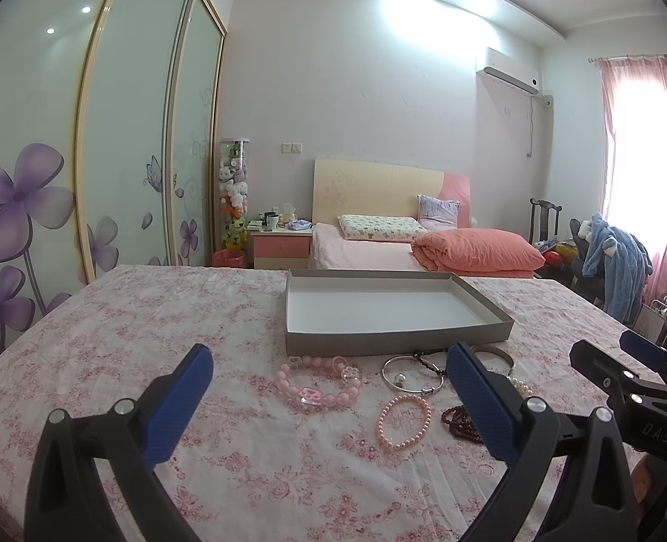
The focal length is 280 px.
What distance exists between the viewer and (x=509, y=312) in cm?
44.9

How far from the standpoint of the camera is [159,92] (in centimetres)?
108.7

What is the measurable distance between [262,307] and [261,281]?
104mm

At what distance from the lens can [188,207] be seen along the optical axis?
5.718 feet

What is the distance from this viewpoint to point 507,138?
7.715 feet

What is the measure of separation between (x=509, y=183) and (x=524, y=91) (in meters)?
1.160

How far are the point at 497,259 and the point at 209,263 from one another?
2.174 metres

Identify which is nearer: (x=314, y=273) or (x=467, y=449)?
(x=467, y=449)

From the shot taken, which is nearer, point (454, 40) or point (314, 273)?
point (314, 273)

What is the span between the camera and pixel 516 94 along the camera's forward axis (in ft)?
7.140

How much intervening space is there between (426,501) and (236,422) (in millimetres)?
173

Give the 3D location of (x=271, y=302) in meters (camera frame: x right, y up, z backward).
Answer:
(-0.100, -0.051, -0.449)

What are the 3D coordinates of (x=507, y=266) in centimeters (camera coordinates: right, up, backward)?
(94.0, 2.0, -132.2)

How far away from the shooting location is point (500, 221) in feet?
8.670

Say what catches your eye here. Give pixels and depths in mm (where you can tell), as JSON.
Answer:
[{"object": "dark red bead bracelet", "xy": [459, 417]}, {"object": "empty grey box tray", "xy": [397, 339], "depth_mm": 325}, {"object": "small pink pearl bracelet", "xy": [383, 424]}, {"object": "silver bangle", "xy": [415, 389]}, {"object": "chunky pink bead bracelet", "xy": [332, 399]}]

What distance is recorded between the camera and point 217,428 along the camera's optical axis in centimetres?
20.5

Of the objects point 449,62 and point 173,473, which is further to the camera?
point 449,62

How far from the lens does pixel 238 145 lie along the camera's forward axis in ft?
6.546
